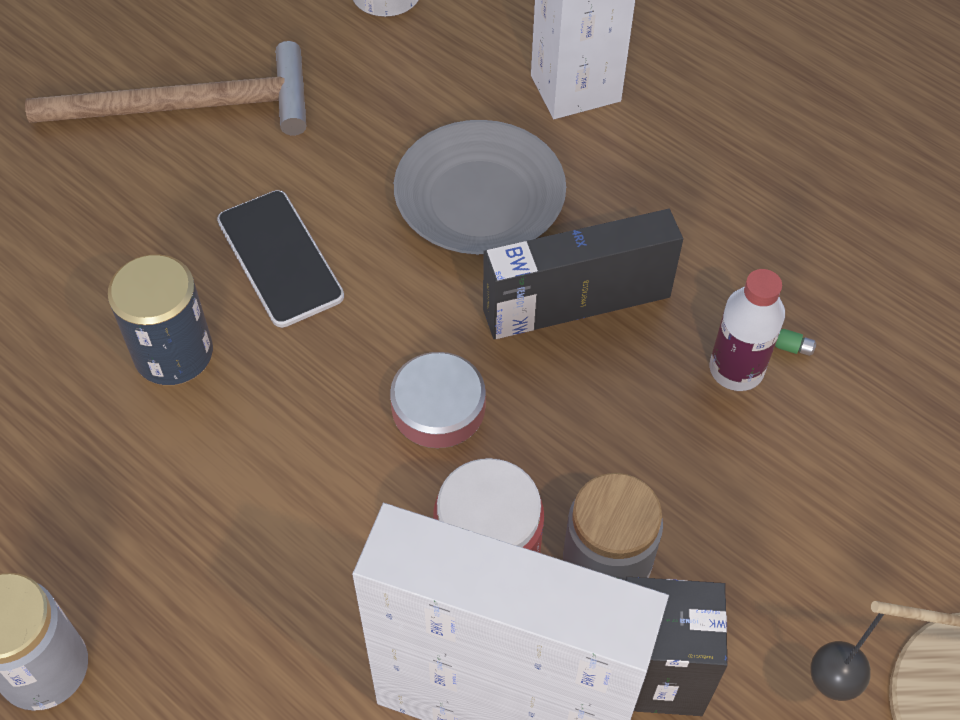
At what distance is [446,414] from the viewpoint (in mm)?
1169

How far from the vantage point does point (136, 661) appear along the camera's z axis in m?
1.085

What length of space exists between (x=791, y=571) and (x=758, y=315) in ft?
0.721

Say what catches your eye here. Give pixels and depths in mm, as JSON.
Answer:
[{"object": "hammer", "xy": [190, 96], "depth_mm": 1384}]

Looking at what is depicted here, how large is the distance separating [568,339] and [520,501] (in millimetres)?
281

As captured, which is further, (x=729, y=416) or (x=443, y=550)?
(x=729, y=416)

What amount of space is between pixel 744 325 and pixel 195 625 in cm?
52.8

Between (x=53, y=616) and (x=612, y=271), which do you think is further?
(x=612, y=271)

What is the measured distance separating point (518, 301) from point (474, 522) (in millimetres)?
277

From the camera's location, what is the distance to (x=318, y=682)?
1.076 metres

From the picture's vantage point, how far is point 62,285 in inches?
50.49

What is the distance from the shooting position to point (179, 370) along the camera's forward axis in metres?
1.202

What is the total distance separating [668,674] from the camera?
0.985 meters

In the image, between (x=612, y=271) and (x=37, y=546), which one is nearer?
(x=37, y=546)

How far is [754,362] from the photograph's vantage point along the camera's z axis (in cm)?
118.3

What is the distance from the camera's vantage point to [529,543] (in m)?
1.008

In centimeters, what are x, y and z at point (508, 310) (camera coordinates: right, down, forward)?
(2.6, -4.5, 121.7)

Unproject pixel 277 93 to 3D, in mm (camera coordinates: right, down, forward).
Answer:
(-212, -279, 1392)
